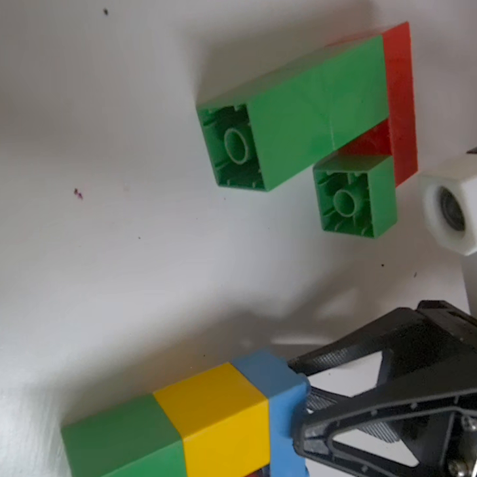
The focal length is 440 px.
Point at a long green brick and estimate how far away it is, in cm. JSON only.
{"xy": [279, 123], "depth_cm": 15.6}
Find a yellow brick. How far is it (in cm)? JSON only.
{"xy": [213, 404], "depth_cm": 17.9}
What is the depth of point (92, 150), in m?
0.151
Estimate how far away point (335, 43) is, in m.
0.201
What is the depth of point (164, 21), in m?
0.155
